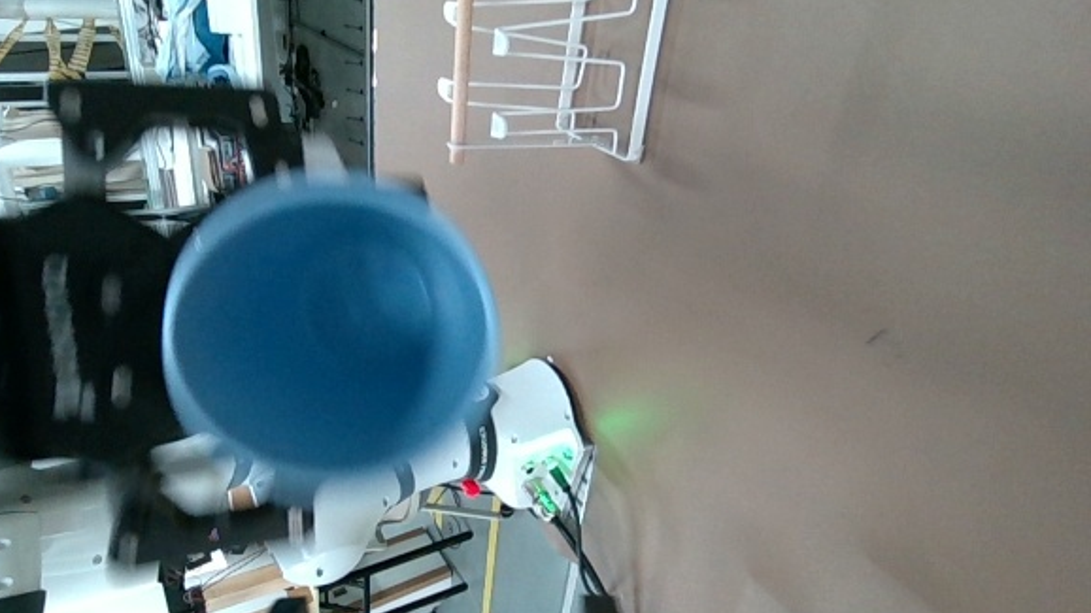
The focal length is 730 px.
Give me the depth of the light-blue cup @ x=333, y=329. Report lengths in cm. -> 19.0
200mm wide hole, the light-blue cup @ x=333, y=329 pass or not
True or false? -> True.
